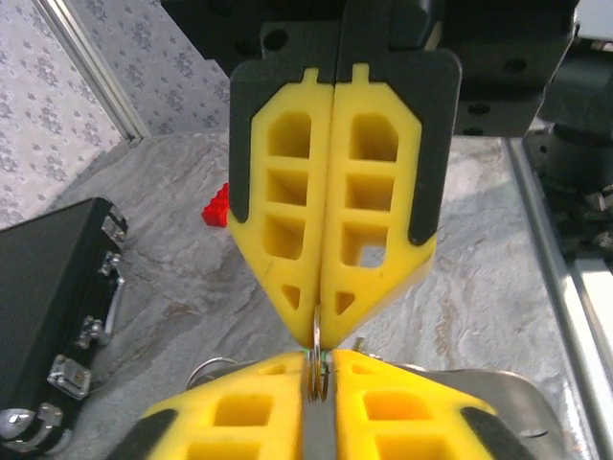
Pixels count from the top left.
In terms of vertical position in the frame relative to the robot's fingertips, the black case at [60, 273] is further up.
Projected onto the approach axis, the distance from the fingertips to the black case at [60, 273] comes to 25.4 centimetres.
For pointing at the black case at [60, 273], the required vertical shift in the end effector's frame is down.
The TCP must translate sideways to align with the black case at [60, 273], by 26.1 centimetres left.
